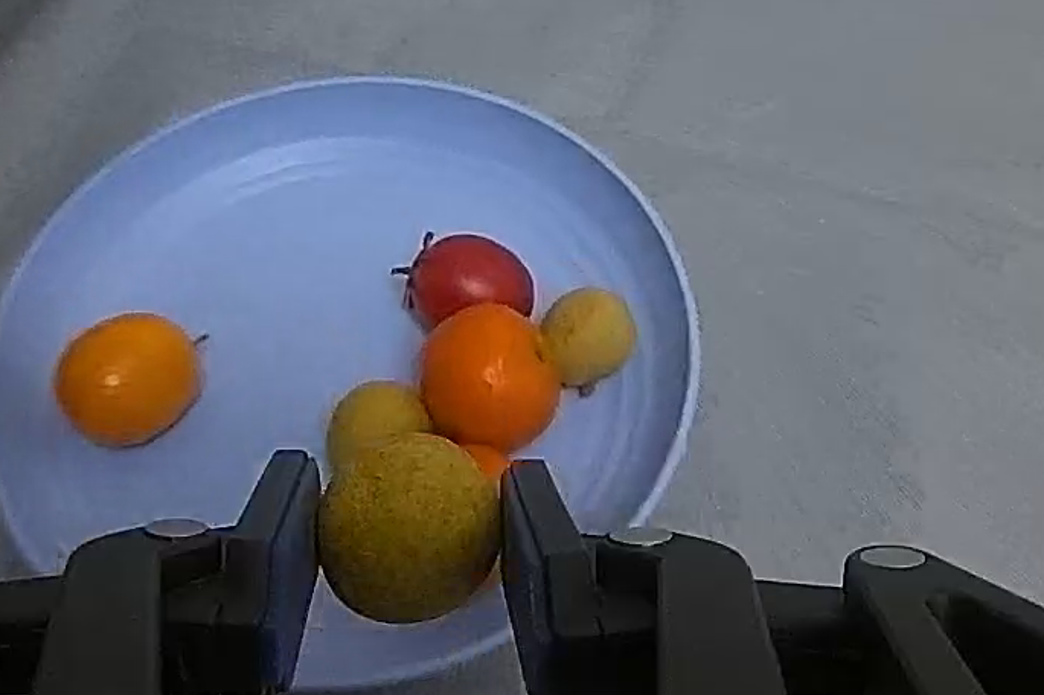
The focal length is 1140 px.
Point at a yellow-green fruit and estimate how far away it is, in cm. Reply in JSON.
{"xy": [409, 517], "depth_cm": 11.8}
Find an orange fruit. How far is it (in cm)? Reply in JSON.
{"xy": [485, 366], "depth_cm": 27.2}
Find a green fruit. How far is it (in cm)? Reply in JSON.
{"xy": [587, 333], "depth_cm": 28.8}
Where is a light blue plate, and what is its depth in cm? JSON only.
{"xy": [265, 221], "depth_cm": 34.3}
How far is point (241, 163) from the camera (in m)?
0.354
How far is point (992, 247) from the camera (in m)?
0.314
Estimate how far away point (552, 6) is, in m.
0.405
